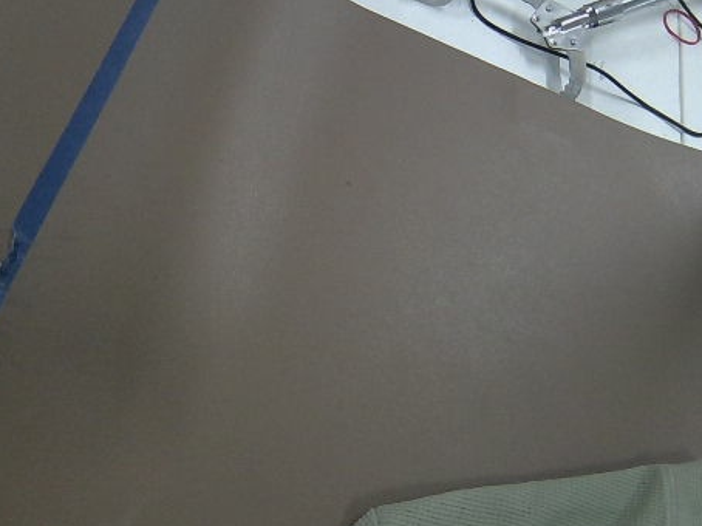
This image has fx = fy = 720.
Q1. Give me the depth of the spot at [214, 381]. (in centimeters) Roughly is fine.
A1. 28 centimeters

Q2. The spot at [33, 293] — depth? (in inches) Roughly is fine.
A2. 11 inches

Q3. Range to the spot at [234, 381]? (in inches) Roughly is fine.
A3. 11 inches

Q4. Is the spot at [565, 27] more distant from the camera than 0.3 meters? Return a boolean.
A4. true

